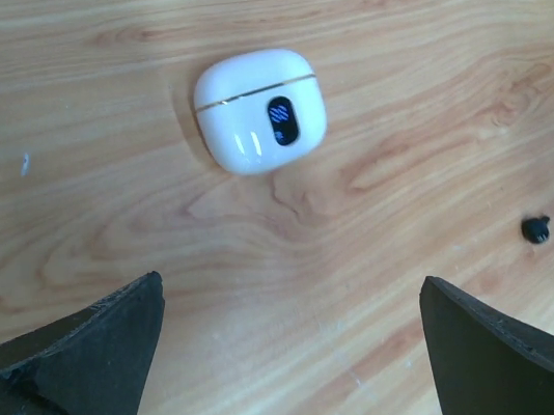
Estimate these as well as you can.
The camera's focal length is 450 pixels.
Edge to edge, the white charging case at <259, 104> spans 5.1 cm.
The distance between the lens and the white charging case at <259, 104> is 16.8 cm.
